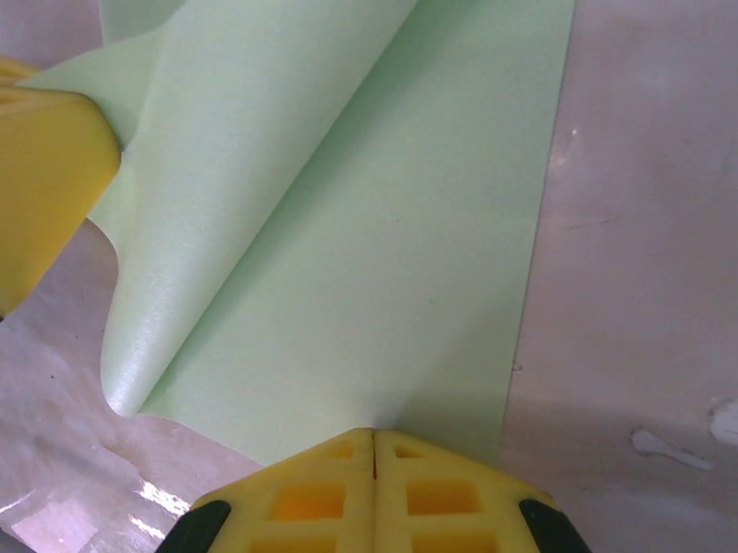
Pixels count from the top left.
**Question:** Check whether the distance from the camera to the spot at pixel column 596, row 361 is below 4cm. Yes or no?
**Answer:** no

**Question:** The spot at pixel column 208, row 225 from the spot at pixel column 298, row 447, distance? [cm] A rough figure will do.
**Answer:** approx. 5cm

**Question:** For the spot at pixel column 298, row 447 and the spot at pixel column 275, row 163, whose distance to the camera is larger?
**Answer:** the spot at pixel column 298, row 447

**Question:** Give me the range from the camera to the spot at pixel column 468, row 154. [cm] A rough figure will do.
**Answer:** approx. 7cm

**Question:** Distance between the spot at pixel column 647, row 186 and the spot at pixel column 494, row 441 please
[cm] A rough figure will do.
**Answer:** approx. 5cm

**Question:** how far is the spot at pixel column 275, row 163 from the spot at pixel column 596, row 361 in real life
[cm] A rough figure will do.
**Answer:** approx. 6cm

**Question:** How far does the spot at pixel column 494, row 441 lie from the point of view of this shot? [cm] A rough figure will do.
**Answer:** approx. 8cm

